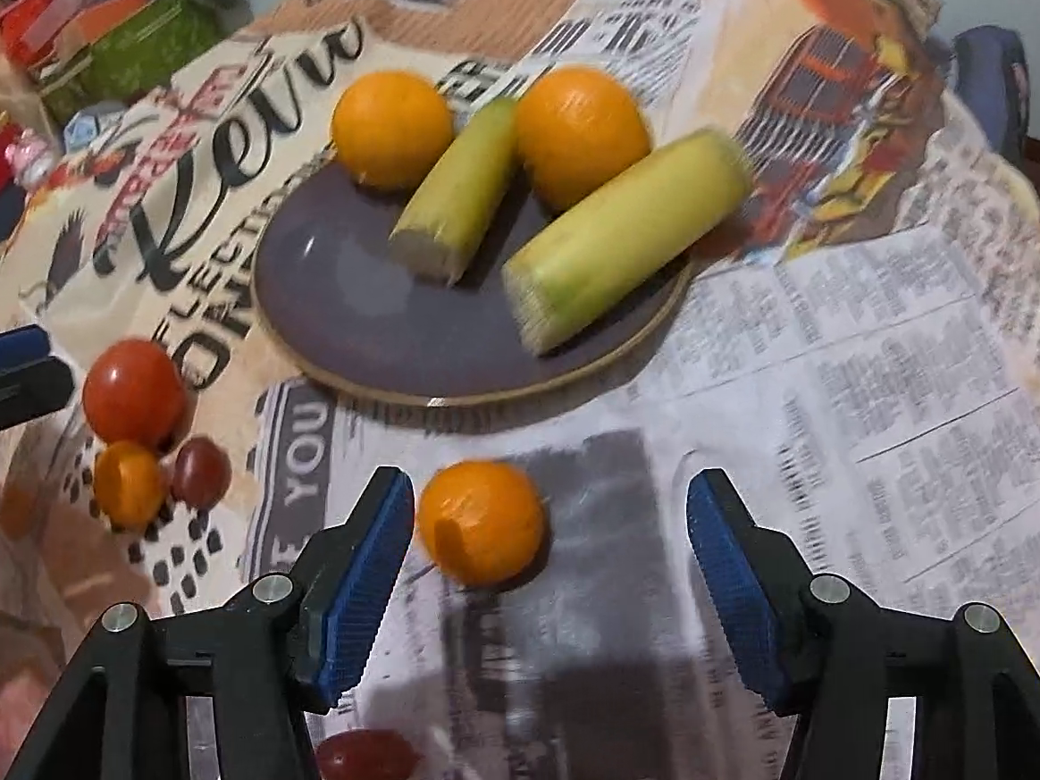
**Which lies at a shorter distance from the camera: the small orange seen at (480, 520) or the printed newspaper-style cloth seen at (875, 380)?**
the small orange

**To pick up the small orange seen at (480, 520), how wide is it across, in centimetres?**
3.6 cm

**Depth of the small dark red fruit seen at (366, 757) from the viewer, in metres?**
0.115 m

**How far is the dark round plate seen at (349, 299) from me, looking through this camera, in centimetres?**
22.4 cm

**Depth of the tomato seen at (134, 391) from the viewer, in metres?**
0.175 m

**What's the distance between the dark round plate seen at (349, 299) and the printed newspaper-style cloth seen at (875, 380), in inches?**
8.4 in

